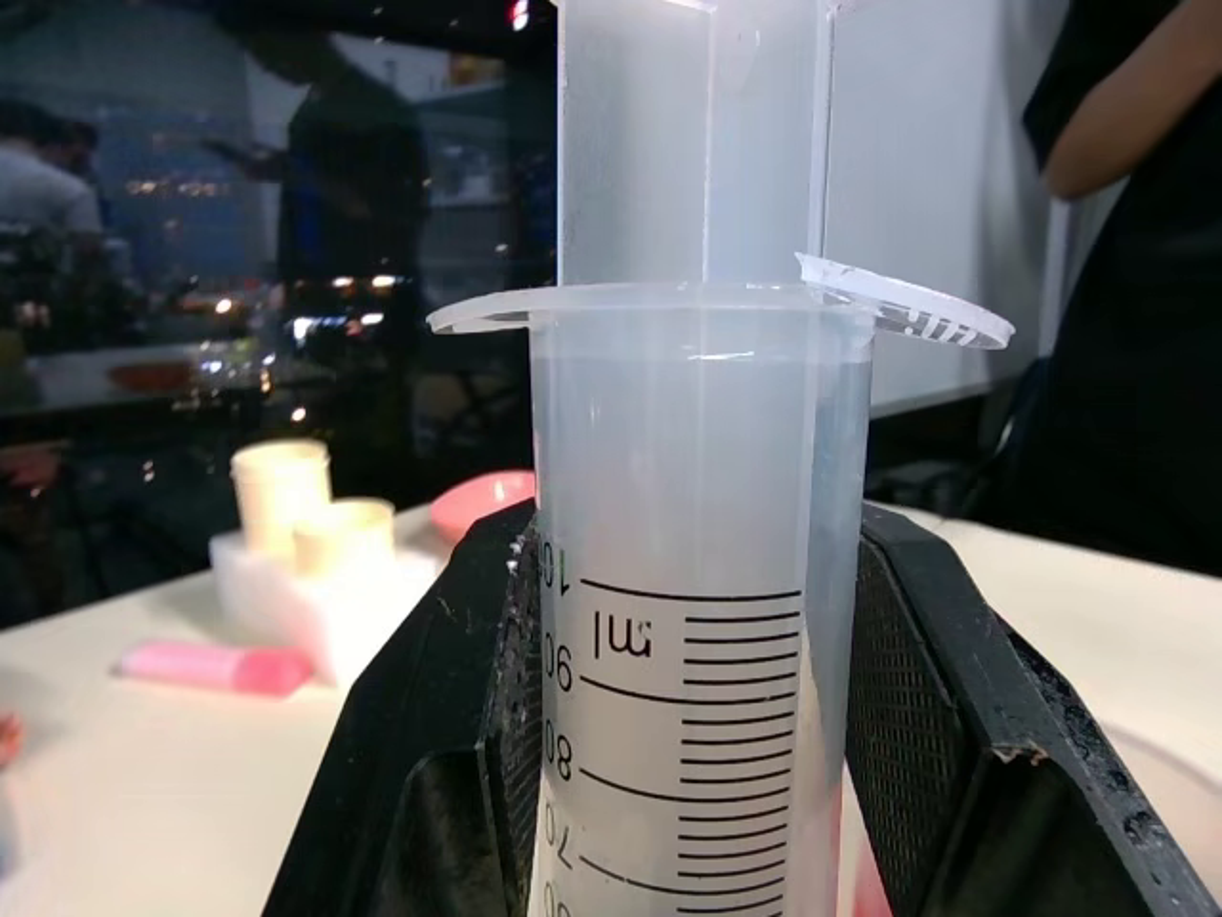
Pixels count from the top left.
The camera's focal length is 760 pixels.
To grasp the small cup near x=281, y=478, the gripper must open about 5.5 centimeters.
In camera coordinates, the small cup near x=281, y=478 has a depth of 48.0 centimeters.
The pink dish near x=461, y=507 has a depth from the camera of 64.9 centimeters.
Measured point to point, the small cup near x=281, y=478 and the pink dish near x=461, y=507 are 18.9 centimeters apart.
